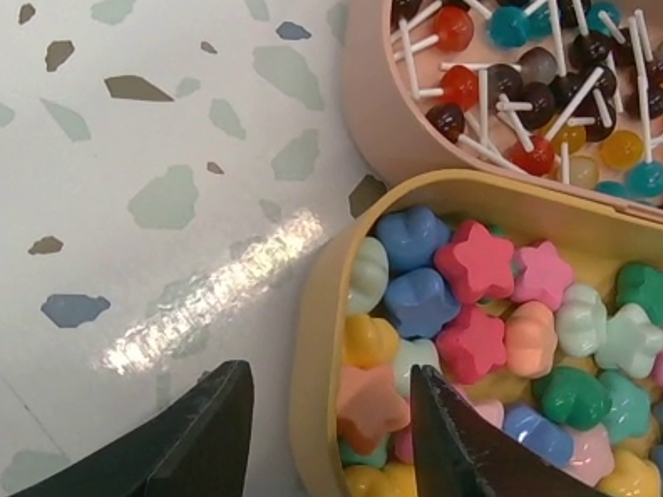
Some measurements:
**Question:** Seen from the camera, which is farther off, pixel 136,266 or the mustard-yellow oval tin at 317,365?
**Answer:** pixel 136,266

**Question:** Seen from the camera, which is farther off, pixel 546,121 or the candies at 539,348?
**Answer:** pixel 546,121

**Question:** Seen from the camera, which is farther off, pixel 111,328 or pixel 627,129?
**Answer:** pixel 627,129

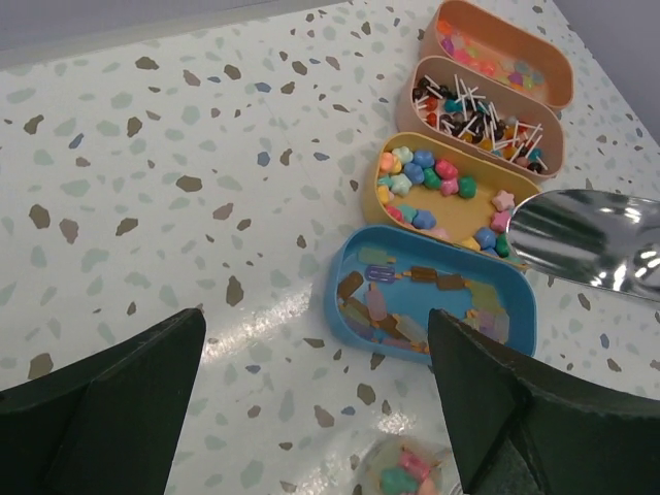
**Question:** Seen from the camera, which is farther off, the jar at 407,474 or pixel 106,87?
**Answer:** pixel 106,87

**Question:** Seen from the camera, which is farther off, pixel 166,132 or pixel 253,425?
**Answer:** pixel 166,132

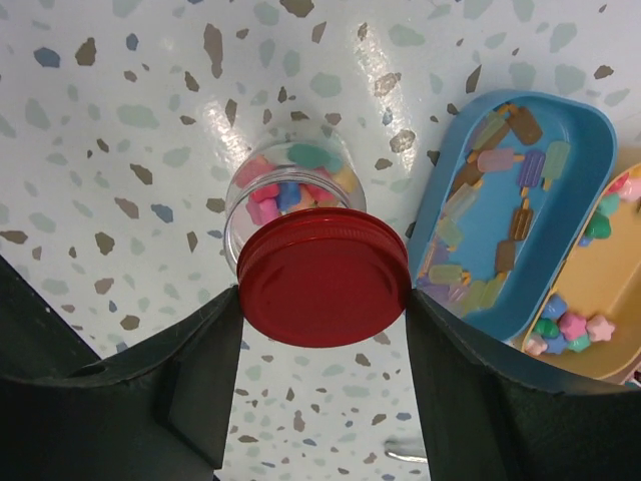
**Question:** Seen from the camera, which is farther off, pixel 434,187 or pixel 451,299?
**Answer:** pixel 451,299

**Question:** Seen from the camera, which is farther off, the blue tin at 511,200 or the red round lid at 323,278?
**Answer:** blue tin

